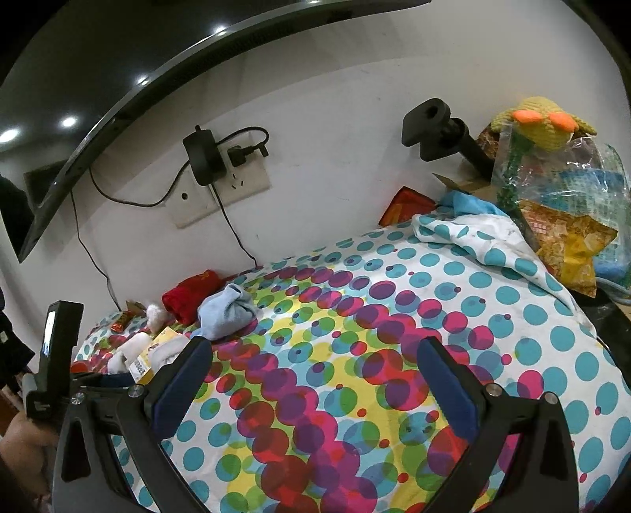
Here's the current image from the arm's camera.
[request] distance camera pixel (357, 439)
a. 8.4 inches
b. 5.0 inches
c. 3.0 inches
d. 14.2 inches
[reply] b
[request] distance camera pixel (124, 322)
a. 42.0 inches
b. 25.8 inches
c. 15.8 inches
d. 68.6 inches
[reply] c
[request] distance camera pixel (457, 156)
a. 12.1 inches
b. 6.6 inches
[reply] a
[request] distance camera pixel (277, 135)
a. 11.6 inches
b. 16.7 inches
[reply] a
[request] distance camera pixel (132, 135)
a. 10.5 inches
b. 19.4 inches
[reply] a
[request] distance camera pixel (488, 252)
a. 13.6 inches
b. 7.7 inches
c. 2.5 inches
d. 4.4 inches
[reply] b
